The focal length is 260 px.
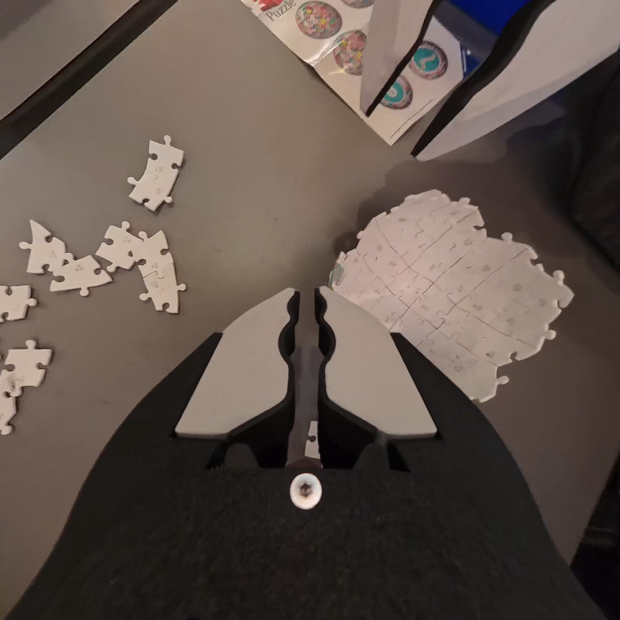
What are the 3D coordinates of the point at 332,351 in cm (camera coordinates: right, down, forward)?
(0.7, 1.4, 8.7)

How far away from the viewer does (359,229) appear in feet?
0.779

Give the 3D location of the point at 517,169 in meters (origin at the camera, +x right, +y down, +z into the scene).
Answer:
(0.211, -0.144, 0.265)

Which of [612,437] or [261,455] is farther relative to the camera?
[612,437]

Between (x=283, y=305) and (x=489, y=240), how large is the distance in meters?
0.156

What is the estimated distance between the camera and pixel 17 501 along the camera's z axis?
0.182 metres

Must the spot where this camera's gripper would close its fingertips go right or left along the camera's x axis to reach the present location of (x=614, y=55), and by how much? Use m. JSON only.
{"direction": "right", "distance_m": 0.295}

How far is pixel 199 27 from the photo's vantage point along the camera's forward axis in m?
0.243

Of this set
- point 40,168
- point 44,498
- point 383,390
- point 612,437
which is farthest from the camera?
point 612,437

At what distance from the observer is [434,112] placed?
26.4 centimetres

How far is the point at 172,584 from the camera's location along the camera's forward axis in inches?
1.52

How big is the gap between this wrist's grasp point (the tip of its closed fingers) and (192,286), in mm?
119

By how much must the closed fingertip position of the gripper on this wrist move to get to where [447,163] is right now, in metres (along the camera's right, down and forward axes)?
(0.137, -0.135, 0.113)

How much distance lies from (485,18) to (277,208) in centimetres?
31.1

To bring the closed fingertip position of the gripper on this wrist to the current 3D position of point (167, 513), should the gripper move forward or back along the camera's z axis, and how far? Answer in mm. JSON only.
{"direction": "back", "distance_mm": 97}

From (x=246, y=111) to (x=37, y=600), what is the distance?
0.987 ft

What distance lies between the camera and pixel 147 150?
223 mm

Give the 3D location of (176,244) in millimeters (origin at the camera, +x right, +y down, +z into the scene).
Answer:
(-111, -54, 216)

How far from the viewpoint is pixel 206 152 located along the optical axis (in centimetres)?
22.9

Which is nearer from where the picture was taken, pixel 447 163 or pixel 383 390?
pixel 383 390

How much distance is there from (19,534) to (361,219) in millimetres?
349

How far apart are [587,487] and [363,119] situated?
1.296 feet

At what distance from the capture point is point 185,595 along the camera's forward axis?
0.038m

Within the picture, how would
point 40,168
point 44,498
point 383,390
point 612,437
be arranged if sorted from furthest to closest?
point 612,437 → point 40,168 → point 44,498 → point 383,390

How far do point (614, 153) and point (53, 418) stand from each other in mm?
479

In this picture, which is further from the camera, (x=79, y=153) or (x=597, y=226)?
(x=597, y=226)

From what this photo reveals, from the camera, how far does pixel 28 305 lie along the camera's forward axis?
0.197 metres
